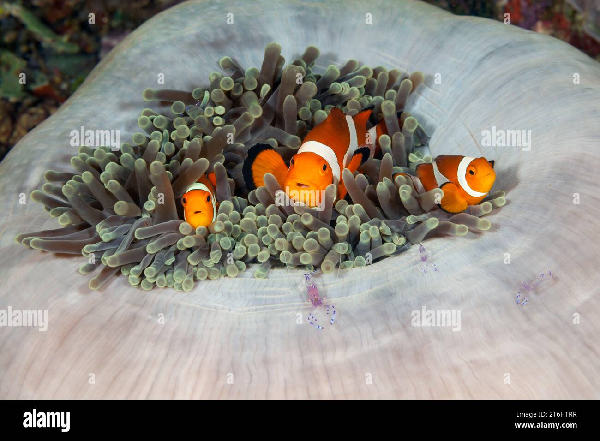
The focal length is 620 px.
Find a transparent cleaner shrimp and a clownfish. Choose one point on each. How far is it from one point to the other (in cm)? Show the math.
Transparent cleaner shrimp: pixel (316, 301), depth ≈ 21.6 cm
Clownfish: pixel (318, 157), depth ≈ 24.5 cm
Gap in the image plane ≈ 5.3 cm
Depth gap = 24.5 - 21.6 = 2.9 cm
Straight-line distance = √(gap in the image plane² + depth gap²) = √(5.3² + 2.9²) = 6.0 cm
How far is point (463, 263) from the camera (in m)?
0.223
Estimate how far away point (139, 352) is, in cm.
21.0
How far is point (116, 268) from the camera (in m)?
0.241
